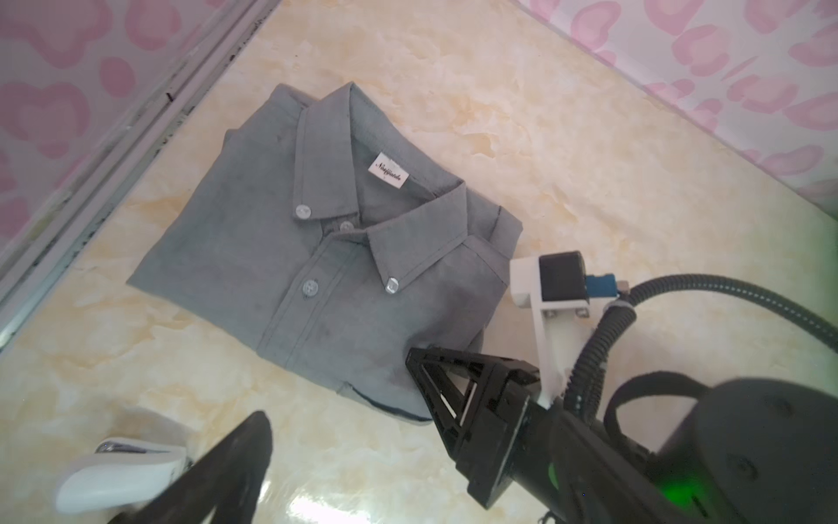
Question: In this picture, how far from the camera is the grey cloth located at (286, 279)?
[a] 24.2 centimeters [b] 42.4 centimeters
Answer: a

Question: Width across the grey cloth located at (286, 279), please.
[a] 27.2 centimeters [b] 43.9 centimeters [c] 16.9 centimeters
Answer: a

